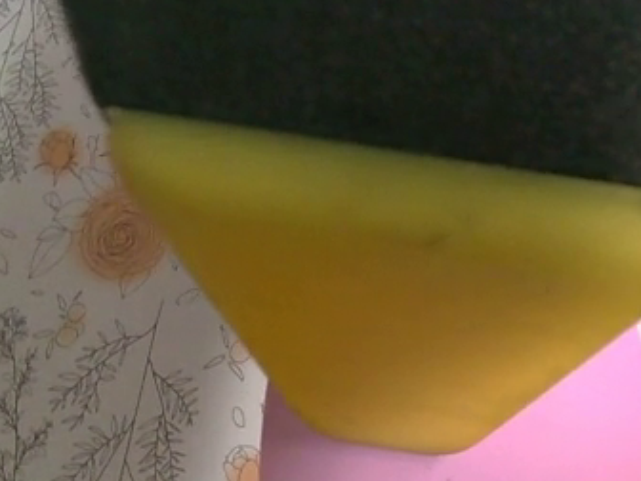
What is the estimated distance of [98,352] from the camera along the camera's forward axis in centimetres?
31.8

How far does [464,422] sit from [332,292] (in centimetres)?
2.4

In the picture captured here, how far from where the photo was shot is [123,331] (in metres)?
0.318

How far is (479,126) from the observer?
0.035m

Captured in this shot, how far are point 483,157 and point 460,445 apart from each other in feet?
0.129

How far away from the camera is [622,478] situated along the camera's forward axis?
6.9cm

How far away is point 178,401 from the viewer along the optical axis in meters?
0.300

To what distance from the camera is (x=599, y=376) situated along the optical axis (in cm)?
6.8

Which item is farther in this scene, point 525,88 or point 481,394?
point 481,394

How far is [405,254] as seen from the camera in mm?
39

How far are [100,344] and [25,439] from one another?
0.047 metres

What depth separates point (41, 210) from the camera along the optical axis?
1.148 feet

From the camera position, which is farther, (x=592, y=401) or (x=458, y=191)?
(x=592, y=401)

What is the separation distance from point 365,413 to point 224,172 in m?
0.031

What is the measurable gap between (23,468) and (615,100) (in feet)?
1.052

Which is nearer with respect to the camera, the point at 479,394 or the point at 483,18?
the point at 483,18

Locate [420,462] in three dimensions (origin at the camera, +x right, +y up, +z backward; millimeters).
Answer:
(10, -21, -70)

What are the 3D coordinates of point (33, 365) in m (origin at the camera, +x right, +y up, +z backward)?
(-0.117, -0.052, -0.324)

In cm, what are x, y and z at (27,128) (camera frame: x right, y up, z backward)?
(-13.3, 5.1, -36.8)

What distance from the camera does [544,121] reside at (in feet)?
0.113
